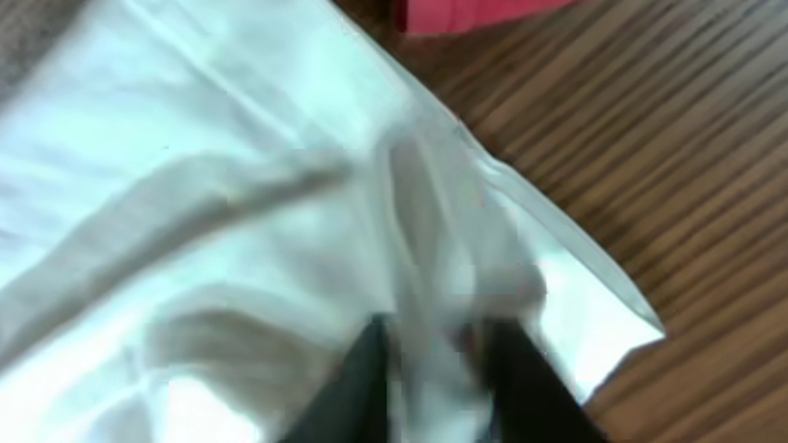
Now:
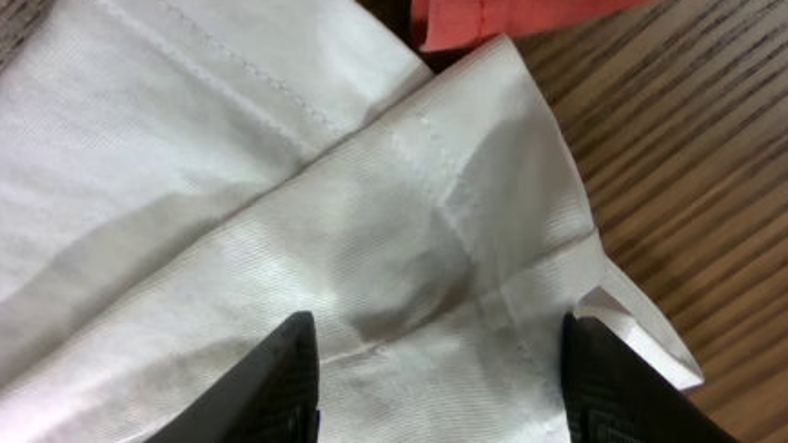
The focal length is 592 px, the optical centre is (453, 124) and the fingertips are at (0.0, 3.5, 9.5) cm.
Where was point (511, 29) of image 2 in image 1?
[480, 19]
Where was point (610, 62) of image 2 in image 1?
[572, 46]
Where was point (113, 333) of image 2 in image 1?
[129, 297]
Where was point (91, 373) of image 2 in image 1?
[110, 333]
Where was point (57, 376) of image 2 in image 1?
[77, 336]
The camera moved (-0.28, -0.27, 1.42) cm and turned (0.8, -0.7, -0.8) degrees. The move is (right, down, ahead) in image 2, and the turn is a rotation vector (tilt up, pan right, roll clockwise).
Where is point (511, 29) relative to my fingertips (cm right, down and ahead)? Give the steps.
Match in image 1: (480, 19)
Lens distortion: small
Corrected for the turn = (480, 19) rotated by (-0.8, 0.7, 0.8) degrees = (489, 28)
Disparity in x = 489 - 511 = -22 px
Pixels from centre = 489 - 453 = 36 px
Depth = (focal length × move right - pixels from centre × move ahead) / disparity = (592 × (-0.28) - 36 × 1.42) / (-22) = (-165.76 - 51.12) / (-22) = -216.88 / (-22) = 9.9 cm
Right of the camera = (x - centre x) × depth / focal length = (511 - 453) × 9.9 / 592 = 1.0 cm
Down from the camera = (y - centre y) × depth / focal length = (29 - 124) × 9.9 / 592 = -1.6 cm
From the fingertips = (right, down, depth) - fingertips = (1.0, -1.6, 9.9) - (0.0, 3.5, 9.5) = (1.0, -5.1, 0.4) cm
Between the fingers? no
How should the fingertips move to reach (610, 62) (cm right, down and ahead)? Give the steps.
Match in image 1: (572, 46)
Lens distortion: small
Corrected for the turn = (572, 46) rotated by (-0.8, 0.7, 0.8) degrees = (580, 56)
Disparity in x = 580 - 610 = -30 px
Pixels from centre = 580 - 453 = 127 px
Depth = (focal length × move right - pixels from centre × move ahead) / disparity = (592 × (-0.28) - 127 × 1.42) / (-30) = (-165.76 - 180.34) / (-30) = -346.1 / (-30) = 11.5 cm
Right of the camera = (x - centre x) × depth / focal length = (610 - 453) × 11.5 / 592 = 3.0 cm
Down from the camera = (y - centre y) × depth / focal length = (62 - 124) × 11.5 / 592 = -1.2 cm
From the fingertips = (right, down, depth) - fingertips = (3.0, -1.2, 11.5) - (0.0, 3.5, 9.5) = (3.0, -4.7, 2.0) cm
Between the fingers? no
